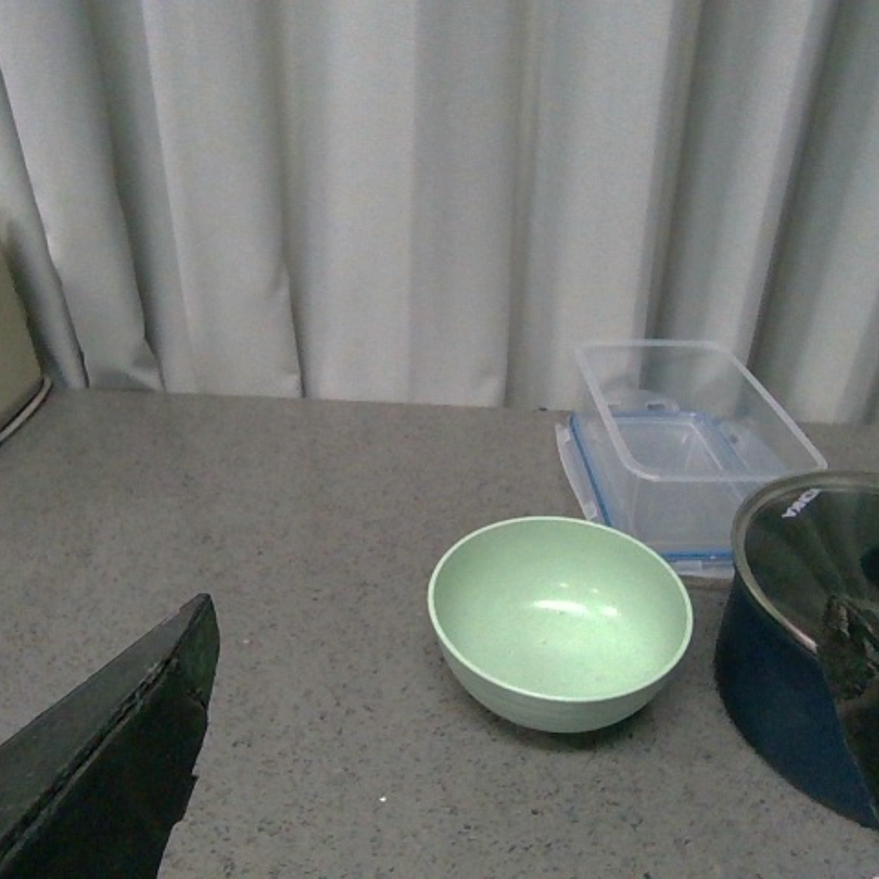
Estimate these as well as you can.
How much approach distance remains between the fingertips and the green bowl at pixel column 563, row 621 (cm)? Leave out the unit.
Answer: 24.6
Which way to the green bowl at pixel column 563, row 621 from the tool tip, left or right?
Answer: right
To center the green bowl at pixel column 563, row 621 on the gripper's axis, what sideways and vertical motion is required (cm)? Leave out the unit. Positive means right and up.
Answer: [6.1, -23.4]
